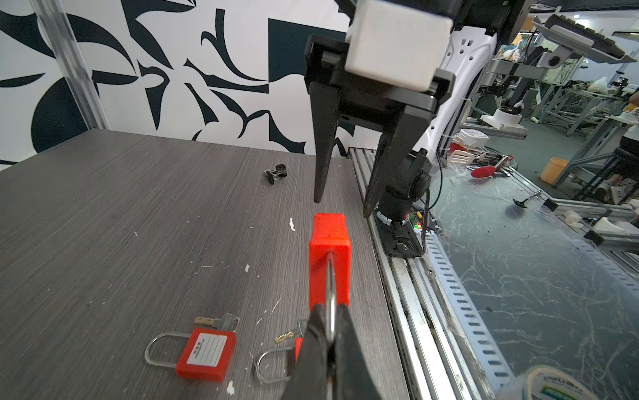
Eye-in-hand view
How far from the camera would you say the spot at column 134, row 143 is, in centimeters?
56.4 centimeters

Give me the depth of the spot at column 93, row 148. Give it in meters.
0.520 meters

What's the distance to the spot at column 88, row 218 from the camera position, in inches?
14.4 inches

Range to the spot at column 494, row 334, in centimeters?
30.8 centimeters

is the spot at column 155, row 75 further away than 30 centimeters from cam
yes

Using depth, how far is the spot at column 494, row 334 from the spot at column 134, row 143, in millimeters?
820 millimeters

